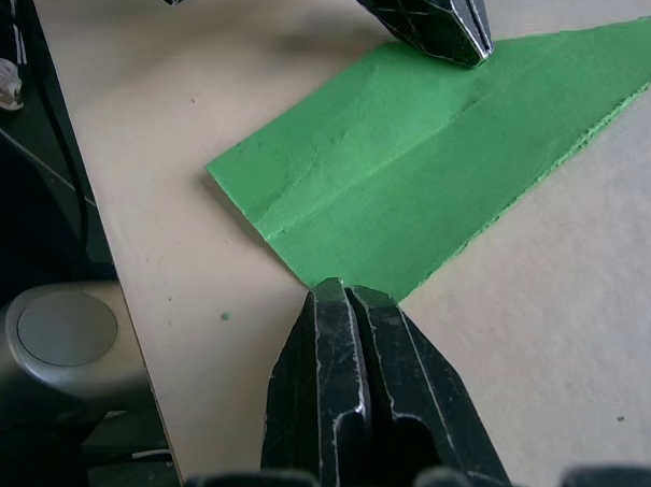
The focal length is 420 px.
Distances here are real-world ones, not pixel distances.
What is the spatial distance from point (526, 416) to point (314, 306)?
0.164 feet

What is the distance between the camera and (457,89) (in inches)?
5.03

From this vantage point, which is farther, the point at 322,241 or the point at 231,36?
the point at 231,36

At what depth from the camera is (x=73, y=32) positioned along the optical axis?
0.607 ft

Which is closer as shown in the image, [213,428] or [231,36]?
[213,428]

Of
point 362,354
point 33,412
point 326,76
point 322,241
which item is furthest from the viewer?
point 33,412

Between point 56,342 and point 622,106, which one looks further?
point 56,342

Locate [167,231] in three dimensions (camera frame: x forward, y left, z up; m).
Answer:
(0.123, 0.047, 0.003)

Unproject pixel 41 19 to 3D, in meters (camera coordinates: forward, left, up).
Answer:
(0.197, 0.136, 0.107)

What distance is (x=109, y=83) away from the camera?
165 millimetres

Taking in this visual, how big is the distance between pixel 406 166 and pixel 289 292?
49mm

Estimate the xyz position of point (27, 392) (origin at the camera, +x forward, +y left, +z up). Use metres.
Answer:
(0.247, 0.180, -0.090)

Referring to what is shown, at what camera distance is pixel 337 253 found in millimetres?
111

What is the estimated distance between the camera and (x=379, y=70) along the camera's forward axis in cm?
13.8

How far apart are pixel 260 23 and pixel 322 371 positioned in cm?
15.0

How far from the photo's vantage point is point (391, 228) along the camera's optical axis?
0.362 ft

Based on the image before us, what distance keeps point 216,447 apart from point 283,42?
0.450 ft

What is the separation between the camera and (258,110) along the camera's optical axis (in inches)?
5.59

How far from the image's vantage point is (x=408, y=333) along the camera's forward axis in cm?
7.1

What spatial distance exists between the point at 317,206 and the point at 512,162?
54 millimetres

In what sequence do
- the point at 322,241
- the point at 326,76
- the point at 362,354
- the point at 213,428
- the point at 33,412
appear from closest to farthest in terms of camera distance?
the point at 362,354 < the point at 213,428 < the point at 322,241 < the point at 326,76 < the point at 33,412

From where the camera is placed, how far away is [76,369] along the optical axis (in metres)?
0.258

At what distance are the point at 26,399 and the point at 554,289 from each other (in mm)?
292
